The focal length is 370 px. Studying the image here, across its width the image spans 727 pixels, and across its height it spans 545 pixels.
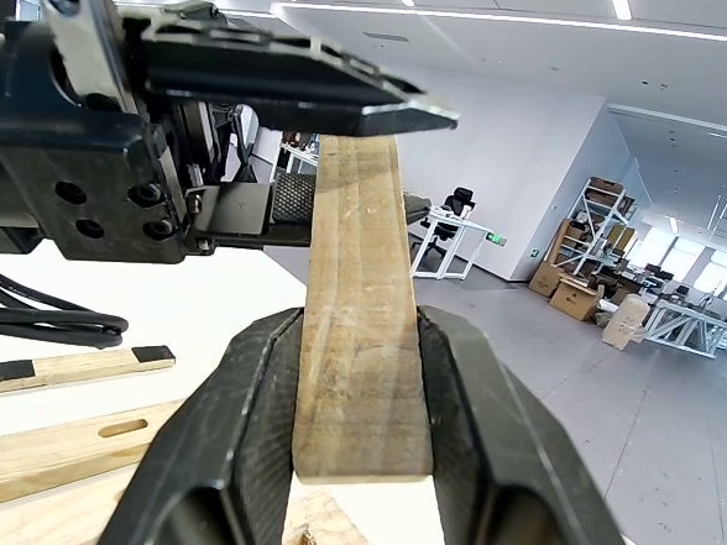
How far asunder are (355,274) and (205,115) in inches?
3.00

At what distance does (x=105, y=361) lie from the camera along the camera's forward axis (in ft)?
1.102

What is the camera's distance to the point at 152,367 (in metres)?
0.353

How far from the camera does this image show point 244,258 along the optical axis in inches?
27.44

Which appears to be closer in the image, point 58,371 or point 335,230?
point 335,230

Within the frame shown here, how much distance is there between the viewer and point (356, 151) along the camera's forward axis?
13.3 centimetres

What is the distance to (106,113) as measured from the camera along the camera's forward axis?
89 mm

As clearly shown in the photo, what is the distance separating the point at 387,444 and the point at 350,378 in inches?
0.63

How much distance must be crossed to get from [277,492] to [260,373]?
22 millimetres

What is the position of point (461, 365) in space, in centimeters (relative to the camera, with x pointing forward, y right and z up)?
(6.7, 1.8, -1.7)

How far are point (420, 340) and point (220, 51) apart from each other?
0.081 metres

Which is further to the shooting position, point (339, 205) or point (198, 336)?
point (198, 336)

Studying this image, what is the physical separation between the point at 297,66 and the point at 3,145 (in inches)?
2.69

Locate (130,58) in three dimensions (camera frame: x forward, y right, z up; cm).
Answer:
(9.1, -5.5, 5.0)

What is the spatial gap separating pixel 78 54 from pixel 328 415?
0.093 metres

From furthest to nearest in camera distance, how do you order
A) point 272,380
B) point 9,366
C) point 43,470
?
point 9,366 → point 43,470 → point 272,380

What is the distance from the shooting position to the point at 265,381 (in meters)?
0.066

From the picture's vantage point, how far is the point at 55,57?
0.088m

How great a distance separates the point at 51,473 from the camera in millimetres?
225

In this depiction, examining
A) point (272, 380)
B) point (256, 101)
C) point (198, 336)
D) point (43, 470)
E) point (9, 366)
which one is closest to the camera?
point (272, 380)

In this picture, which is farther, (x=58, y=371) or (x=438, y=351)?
(x=58, y=371)

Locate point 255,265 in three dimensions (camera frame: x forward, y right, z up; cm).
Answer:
(69.0, -19.8, 1.3)

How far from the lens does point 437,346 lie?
0.078m
